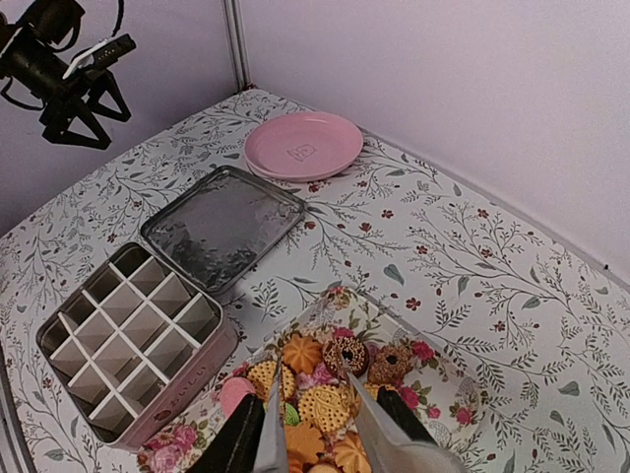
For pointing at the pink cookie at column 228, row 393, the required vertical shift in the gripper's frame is down.
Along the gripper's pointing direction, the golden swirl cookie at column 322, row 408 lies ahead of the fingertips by 12.2 cm.
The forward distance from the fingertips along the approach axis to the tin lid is 35.1 cm.
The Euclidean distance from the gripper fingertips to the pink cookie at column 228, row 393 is 23.2 cm.
